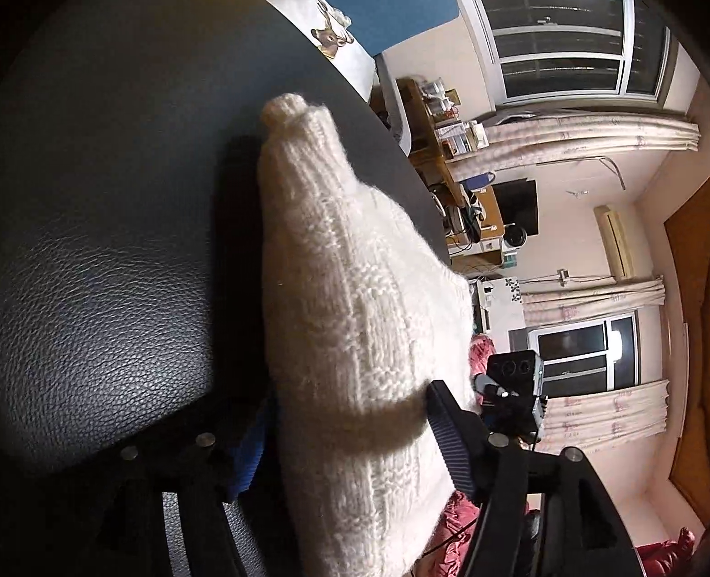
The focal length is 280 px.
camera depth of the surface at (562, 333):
246.5 centimeters.
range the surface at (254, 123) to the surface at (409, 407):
18.8 centimeters.
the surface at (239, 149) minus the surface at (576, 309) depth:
-215.7 centimeters.
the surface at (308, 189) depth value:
11.7 centimeters.
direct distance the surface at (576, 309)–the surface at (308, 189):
324.0 centimeters.
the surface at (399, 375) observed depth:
10.2 centimeters.
